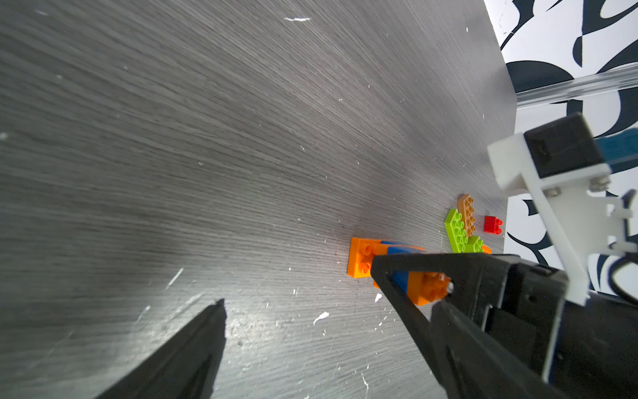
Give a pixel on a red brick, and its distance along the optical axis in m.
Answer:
[492,224], 0.466 m

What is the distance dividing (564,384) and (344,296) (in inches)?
5.32

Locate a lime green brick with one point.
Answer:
[461, 233]

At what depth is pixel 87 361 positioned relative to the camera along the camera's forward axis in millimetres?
98

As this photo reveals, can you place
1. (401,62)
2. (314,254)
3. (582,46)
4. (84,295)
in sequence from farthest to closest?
(582,46) > (401,62) > (314,254) > (84,295)

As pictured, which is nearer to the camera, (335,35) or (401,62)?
(335,35)

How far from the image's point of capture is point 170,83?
0.376ft

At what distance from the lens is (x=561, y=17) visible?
49.3 centimetres

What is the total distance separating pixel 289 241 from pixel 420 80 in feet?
0.83

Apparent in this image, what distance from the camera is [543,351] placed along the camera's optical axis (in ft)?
0.29

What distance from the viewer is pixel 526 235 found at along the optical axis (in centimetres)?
61.8

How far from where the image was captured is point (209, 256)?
0.13 meters

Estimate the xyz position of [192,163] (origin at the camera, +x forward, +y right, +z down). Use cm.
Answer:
(12.2, -7.1, -1.5)

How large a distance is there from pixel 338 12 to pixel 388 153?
0.423 ft

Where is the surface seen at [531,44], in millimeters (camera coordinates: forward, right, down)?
(557, 526, -350)

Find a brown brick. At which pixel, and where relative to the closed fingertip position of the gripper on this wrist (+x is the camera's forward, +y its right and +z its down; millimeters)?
[467, 211], offset (274, 240, -22)

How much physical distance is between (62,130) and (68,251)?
1.86 inches

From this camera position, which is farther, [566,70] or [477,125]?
[566,70]

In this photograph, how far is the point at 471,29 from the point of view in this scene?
397mm

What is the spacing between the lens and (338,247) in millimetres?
195
